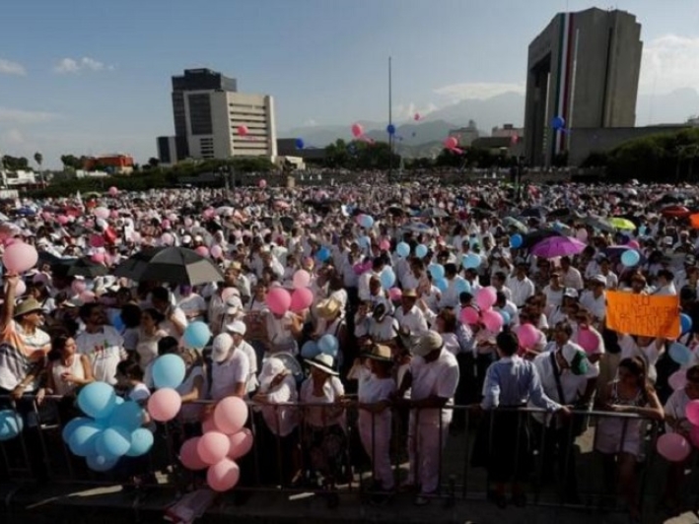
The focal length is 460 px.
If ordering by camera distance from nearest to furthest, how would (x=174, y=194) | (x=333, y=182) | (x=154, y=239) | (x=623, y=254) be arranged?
(x=623, y=254), (x=154, y=239), (x=174, y=194), (x=333, y=182)

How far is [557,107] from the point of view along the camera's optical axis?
75165 mm

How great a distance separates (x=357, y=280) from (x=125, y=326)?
430 centimetres

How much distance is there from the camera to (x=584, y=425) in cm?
458

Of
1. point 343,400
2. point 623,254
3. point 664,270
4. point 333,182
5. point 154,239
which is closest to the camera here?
point 343,400

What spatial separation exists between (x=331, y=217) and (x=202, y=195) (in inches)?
877

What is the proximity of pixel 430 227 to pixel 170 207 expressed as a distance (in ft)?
58.2

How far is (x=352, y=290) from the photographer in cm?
849

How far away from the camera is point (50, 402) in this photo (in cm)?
397

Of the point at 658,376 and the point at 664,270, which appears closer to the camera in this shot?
the point at 658,376

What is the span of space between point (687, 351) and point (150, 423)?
4654 mm

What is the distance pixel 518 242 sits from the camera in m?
9.43

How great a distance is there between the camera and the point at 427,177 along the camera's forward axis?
179 ft

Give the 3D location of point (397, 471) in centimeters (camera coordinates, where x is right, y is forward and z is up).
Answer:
(38, 358, -164)

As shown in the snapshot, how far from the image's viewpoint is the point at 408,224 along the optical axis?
13415mm

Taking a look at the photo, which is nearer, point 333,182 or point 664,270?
point 664,270

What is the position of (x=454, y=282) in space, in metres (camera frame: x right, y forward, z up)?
(1.48, 6.48, -0.29)

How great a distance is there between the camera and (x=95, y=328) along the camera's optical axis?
4399 mm

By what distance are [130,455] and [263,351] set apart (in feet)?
6.52

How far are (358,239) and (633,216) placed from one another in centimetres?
870

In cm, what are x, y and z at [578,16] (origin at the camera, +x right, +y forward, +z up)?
(3533, 7100, 3801)

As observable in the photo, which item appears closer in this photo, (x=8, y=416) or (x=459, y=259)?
(x=8, y=416)

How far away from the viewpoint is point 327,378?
145 inches
